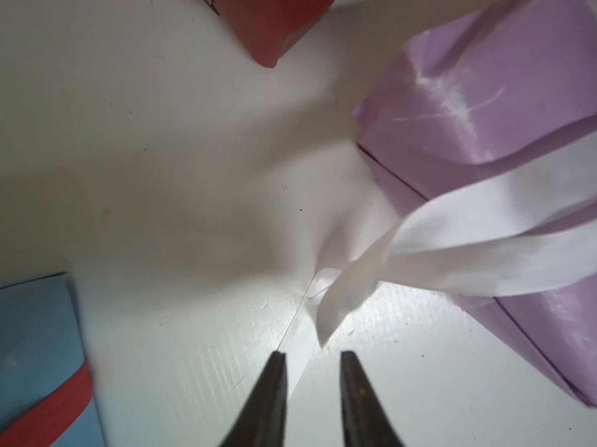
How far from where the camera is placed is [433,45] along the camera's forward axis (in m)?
0.07

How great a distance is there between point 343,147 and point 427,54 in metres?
0.07

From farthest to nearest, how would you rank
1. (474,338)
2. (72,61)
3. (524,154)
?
1. (474,338)
2. (72,61)
3. (524,154)

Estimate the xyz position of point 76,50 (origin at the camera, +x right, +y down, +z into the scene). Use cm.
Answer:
(-11.2, -8.2, 13.3)

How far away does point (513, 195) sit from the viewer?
0.223 ft

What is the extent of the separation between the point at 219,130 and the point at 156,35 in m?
0.05

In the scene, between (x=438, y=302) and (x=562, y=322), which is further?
(x=438, y=302)

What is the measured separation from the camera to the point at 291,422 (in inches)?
6.40

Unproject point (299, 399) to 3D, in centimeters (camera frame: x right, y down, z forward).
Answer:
(0.1, 10.7, 16.1)

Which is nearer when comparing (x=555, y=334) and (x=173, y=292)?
(x=555, y=334)

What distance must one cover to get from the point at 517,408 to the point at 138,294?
0.27 meters

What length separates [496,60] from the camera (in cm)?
6.5

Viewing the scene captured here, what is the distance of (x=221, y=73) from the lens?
0.14 meters

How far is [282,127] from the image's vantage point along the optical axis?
0.461 ft

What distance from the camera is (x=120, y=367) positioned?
15.2cm

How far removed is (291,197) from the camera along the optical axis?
0.478 ft

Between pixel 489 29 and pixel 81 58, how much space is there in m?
0.18

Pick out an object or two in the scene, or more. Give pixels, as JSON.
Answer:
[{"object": "white ribbon", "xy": [461, 247]}]
